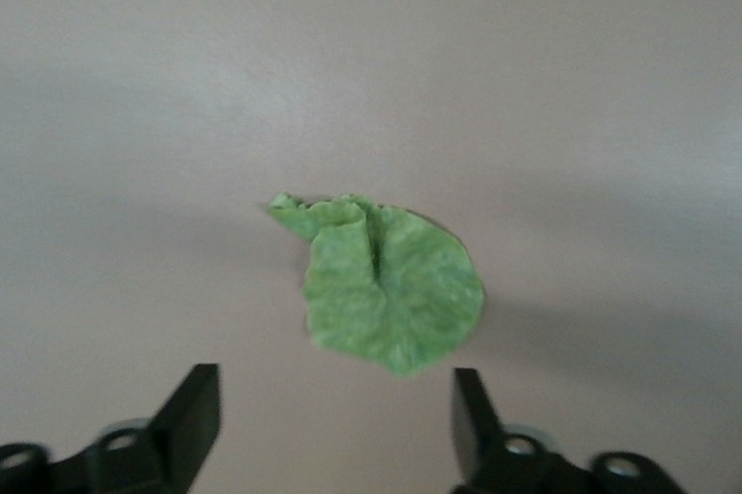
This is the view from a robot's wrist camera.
<question>In gripper-forward terms, how far away is the lettuce from the tips (cm)?</question>
<answer>16.5</answer>
<question>I'm aiming for the lettuce: left or right from here?</question>
<answer>right</answer>
